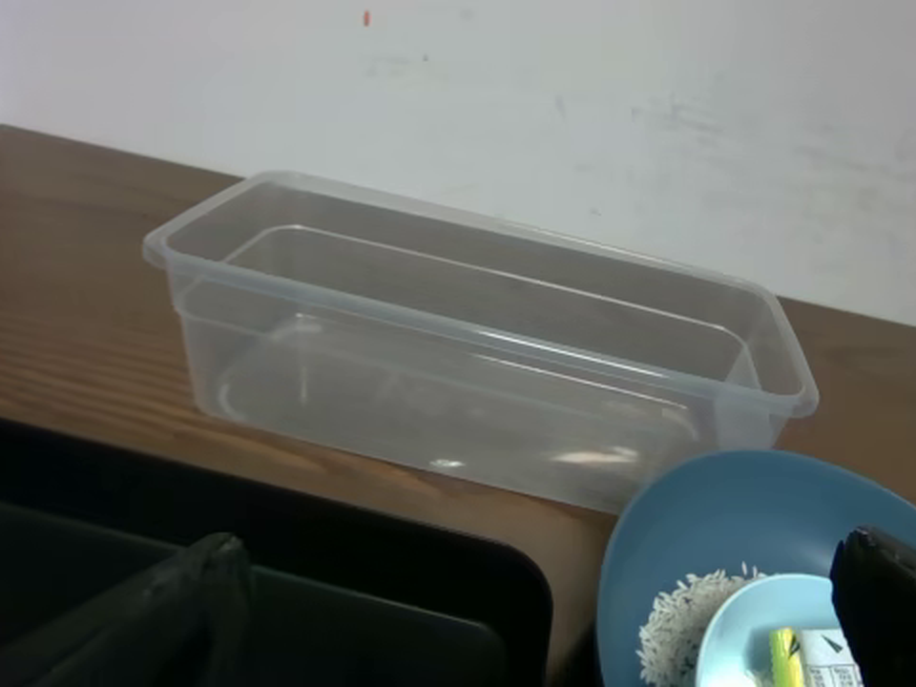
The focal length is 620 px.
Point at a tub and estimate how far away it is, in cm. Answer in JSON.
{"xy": [483, 363], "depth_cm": 28.1}
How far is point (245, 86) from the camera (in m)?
0.56
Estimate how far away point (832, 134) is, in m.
0.54
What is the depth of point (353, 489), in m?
0.31
